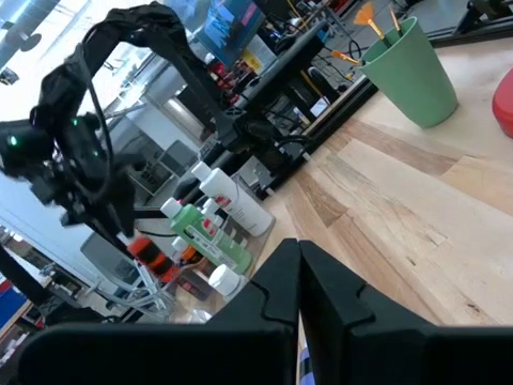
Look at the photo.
When the green cup is dragged toward the photo's centre, which side of it leads, left or right?
left

Suppose I mirror this picture across its horizontal axis. Would the green cup then appear on the right or left?
right

Cropping in from just one edge, from which edge, top or bottom, would the bottle seen at 219,186 survive longer than the green cup?
top

